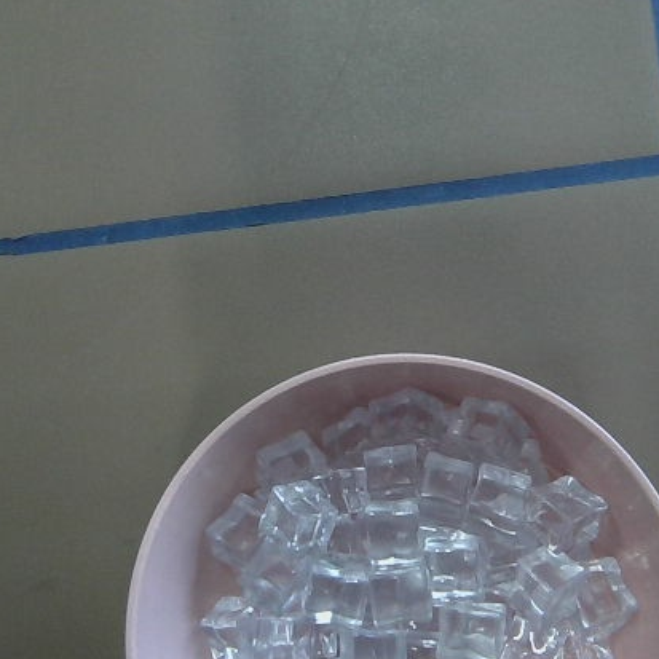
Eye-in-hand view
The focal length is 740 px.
In this image, the depth of the ice located at (232, 533) is roughly 0.314 m.
Along its longest axis, the ice located at (232, 533) measures 0.028 m.
In reality, the ice located at (232, 533) is 0.020 m wide.
